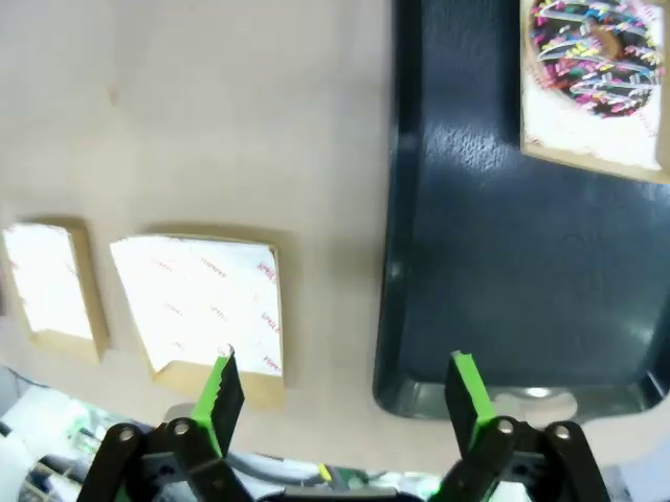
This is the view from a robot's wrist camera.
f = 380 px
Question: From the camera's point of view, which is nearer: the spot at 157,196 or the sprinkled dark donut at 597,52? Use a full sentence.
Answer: In the depth comparison of the spot at 157,196 and the sprinkled dark donut at 597,52, the closer one is the sprinkled dark donut at 597,52.

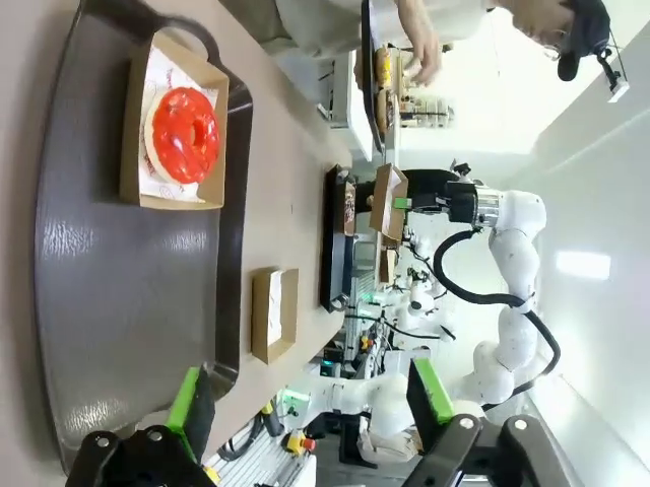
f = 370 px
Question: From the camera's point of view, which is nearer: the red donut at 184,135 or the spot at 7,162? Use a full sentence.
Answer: In the depth comparison of the red donut at 184,135 and the spot at 7,162, the closer one is the spot at 7,162.

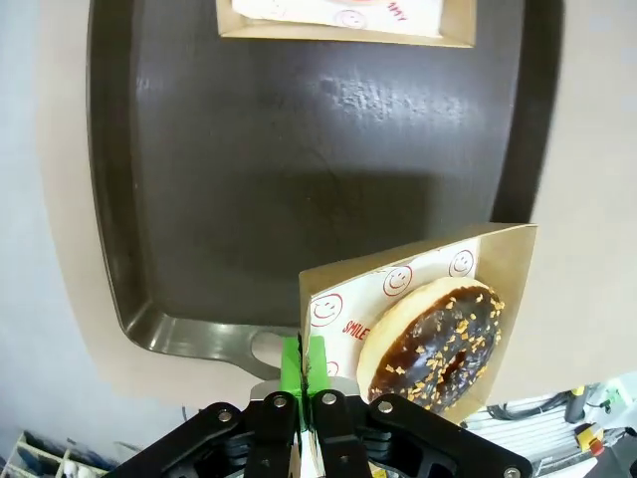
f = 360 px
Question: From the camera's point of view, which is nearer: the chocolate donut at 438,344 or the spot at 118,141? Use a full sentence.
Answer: In the depth comparison of the chocolate donut at 438,344 and the spot at 118,141, the closer one is the chocolate donut at 438,344.

